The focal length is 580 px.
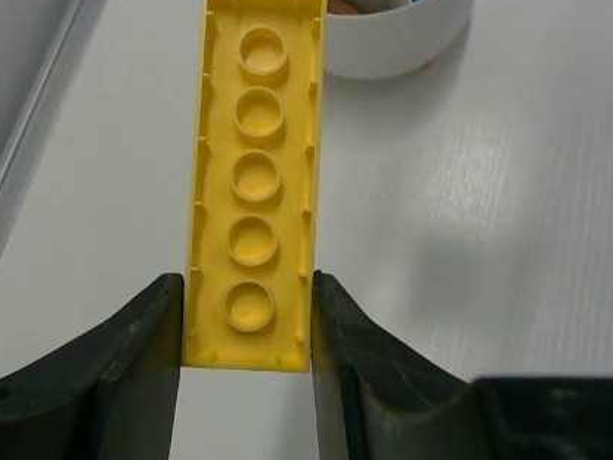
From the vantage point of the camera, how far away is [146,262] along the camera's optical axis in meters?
0.417

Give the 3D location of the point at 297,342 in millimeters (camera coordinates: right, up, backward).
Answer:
(-2, -27, -141)

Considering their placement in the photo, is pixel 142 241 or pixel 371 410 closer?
pixel 371 410

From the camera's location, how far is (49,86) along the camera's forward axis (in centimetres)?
49.8

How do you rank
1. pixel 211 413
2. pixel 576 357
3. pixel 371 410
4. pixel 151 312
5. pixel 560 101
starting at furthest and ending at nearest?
pixel 560 101 > pixel 211 413 > pixel 576 357 > pixel 151 312 > pixel 371 410

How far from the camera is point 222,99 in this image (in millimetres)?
144

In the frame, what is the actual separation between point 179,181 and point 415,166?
174 mm

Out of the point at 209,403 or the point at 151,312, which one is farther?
the point at 209,403

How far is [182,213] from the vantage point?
42.4 centimetres

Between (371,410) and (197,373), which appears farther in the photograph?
(197,373)

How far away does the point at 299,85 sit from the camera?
147 millimetres

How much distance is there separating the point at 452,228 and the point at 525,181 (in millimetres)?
57

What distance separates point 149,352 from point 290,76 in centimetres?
7.8

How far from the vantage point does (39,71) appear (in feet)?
1.674

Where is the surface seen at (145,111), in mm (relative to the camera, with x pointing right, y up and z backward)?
(-130, 95, -457)

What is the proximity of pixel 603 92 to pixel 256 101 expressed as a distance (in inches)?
13.24

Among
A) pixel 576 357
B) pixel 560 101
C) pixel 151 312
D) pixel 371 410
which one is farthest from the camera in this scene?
pixel 560 101

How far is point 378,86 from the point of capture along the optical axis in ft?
1.406

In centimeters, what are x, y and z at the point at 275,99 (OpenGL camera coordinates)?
(-0.8, 3.2, -14.2)

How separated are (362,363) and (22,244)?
0.420 meters

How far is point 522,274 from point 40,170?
0.371 meters

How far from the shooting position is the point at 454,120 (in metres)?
0.411

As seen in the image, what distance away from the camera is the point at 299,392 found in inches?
14.60
